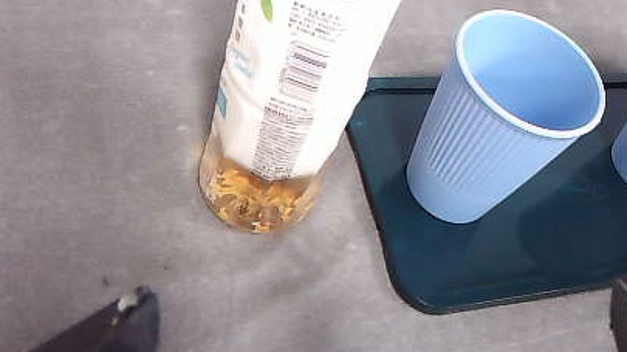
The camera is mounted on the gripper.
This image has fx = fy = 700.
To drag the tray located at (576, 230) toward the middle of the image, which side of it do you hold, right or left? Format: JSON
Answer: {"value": "left"}
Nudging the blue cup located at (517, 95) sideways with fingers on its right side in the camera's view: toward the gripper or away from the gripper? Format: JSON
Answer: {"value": "toward the gripper"}
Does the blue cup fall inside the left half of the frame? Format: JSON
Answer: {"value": "no"}
